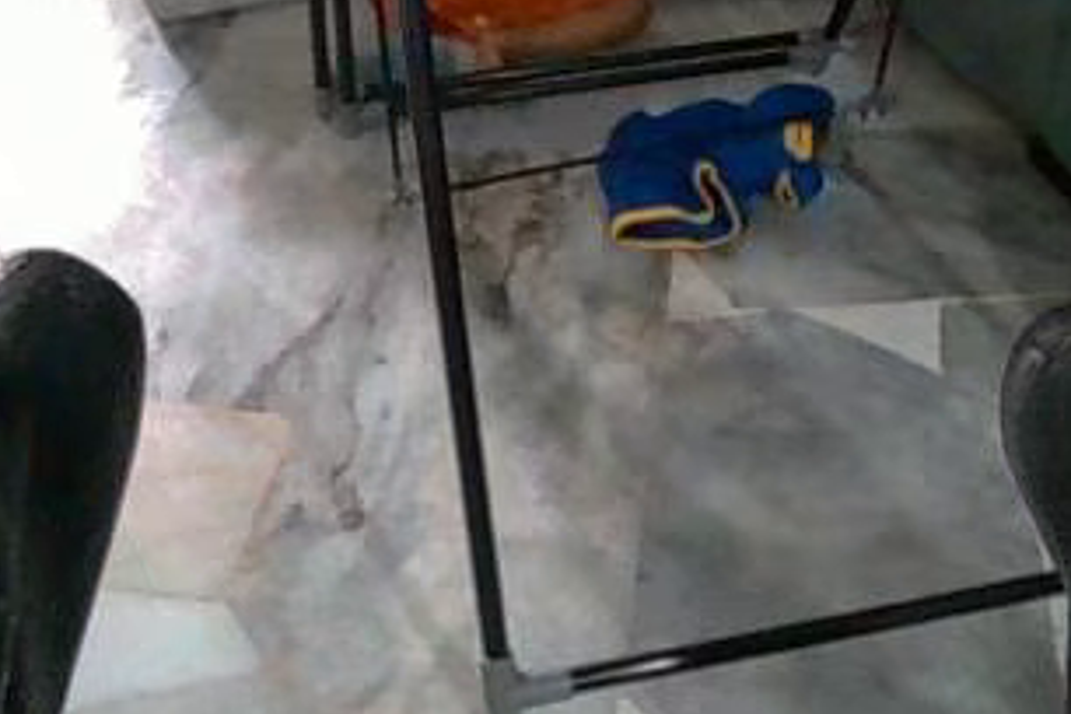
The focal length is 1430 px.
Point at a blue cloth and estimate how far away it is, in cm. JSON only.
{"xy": [715, 166], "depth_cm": 139.4}
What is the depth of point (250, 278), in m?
1.348
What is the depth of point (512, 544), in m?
1.079
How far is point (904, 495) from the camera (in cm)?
110.4
